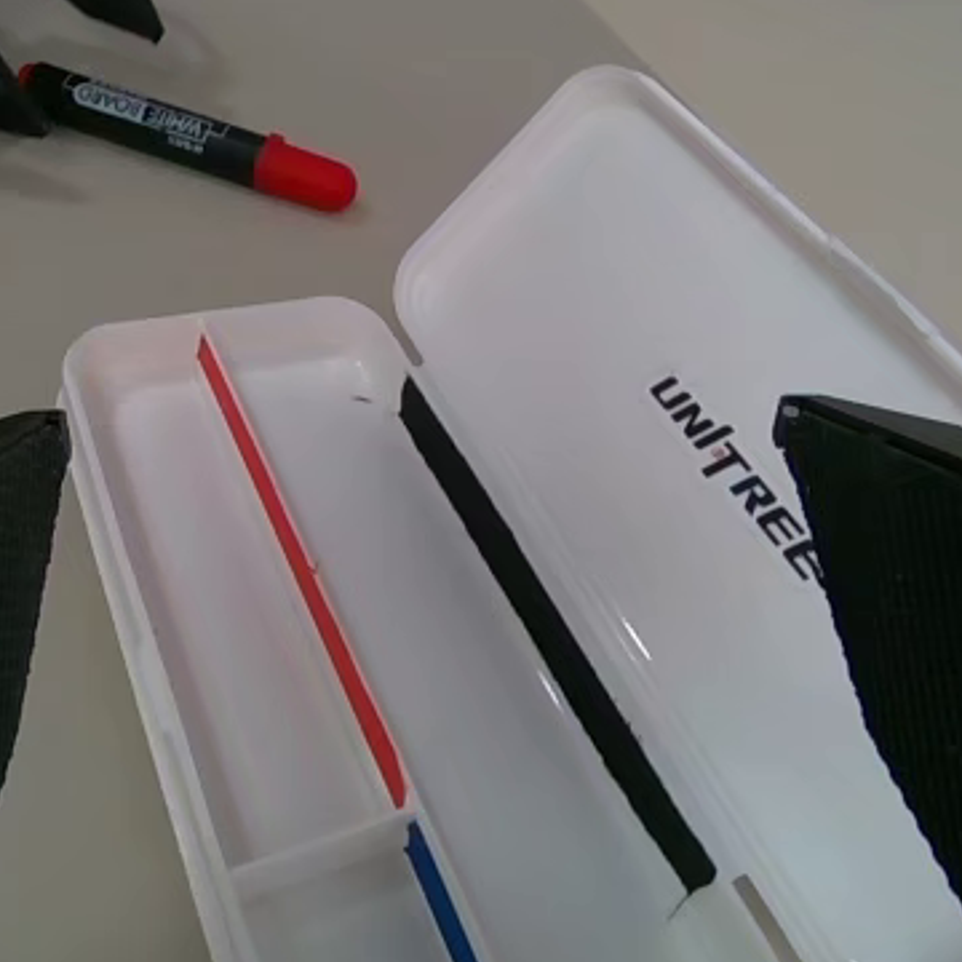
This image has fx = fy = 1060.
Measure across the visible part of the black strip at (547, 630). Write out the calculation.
Physical size ≈ 13.5 cm
Endpoints: (404, 395), (703, 885)
Size in pixels = √((703 − 404)² + (885 − 395)²) = 574 px
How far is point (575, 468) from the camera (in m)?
0.252
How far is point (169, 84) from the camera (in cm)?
41.0
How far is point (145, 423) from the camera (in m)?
0.273
